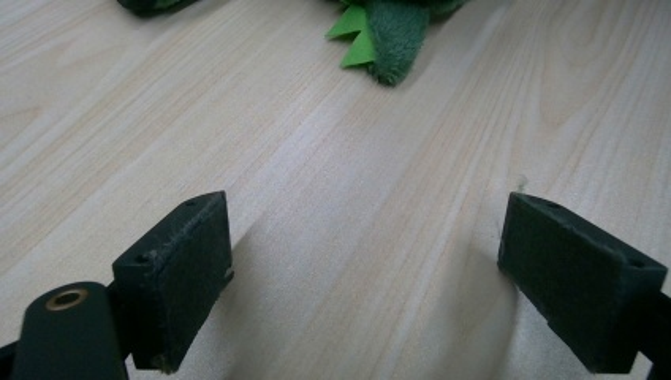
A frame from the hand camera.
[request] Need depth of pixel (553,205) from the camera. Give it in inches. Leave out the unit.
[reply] 3.0
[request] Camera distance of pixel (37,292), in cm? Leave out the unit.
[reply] 9.9
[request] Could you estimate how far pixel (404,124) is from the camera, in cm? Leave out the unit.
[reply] 12.8
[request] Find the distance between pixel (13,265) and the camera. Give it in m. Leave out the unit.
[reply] 0.102
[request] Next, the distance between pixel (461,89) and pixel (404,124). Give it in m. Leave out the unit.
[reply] 0.030
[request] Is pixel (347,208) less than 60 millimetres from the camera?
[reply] No.
